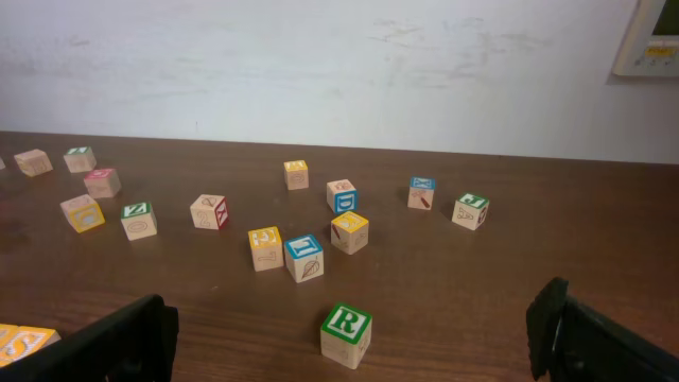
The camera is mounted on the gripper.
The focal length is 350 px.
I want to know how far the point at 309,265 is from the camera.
I'd say 33.2 cm.
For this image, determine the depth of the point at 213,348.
The camera is 27.5 cm from the point at 213,348.
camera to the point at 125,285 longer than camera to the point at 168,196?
no
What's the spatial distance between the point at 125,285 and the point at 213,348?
12.7 cm or so.
